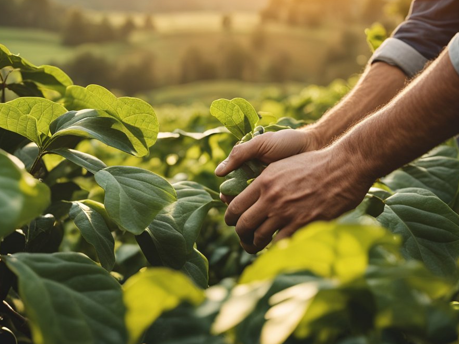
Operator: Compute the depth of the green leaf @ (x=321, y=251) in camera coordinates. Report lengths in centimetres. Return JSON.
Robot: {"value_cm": 61.4}
